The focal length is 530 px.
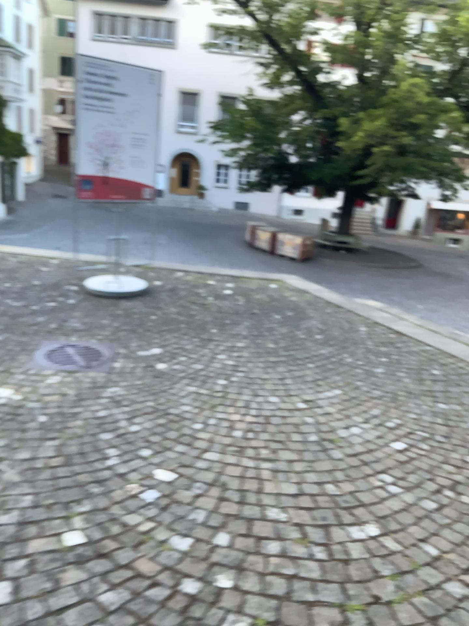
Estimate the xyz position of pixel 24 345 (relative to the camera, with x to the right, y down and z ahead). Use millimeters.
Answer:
(-1582, 292, 3994)

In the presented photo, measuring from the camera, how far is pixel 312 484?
2.43 m

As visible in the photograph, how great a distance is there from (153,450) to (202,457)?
249 millimetres

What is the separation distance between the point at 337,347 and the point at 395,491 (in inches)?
84.5

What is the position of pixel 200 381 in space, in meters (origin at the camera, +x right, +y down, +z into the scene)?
(-0.23, 0.51, 3.58)

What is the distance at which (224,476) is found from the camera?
243 cm

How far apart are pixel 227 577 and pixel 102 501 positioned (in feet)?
2.12

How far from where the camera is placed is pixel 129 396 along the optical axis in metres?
3.27

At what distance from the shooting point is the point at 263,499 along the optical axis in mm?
2279

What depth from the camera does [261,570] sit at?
6.05 feet

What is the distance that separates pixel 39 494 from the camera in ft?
7.11

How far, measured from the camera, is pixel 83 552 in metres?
1.85

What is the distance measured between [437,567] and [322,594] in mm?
510

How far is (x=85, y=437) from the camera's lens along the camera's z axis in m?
2.69

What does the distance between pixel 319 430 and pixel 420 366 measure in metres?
1.59

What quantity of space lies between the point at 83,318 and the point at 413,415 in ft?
9.51

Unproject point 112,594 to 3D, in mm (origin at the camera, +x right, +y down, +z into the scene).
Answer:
(-385, 914, 1676)

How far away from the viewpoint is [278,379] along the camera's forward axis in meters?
3.73
